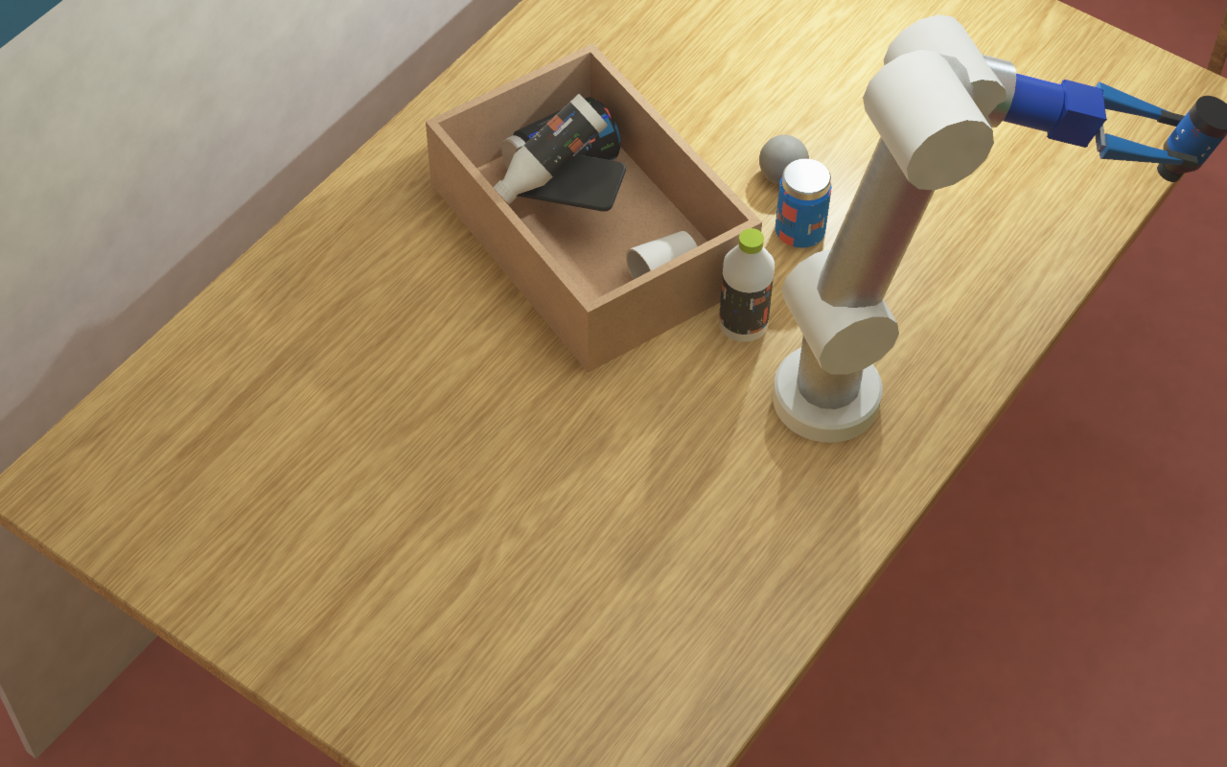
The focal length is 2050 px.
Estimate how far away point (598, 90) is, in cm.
276.4
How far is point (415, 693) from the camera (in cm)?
228.8
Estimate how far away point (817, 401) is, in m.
2.480
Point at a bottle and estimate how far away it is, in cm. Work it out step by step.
Pixel: (747, 289)
Edges: (722, 283), (772, 287)
Span in the image = sqrt((772 - 722)^2 + (287 - 283)^2) = 50 px
Actual span: about 6.1 cm
Distance from the camera = focal length * actual span / span in the image = 2050 * 6.1 / 50 = 250.1 cm
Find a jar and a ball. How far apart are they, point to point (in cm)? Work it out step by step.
Jar: pixel (803, 203), depth: about 261.2 cm
Ball: pixel (780, 155), depth: about 270.1 cm
Difference in the image plane: about 7.4 cm
Depth difference = 270.1 - 261.2 = 8.9 cm
Straight-line distance = sqrt(difference in the image plane^2 + depth difference^2) = sqrt(7.4^2 + 8.9^2) = 11.6 cm
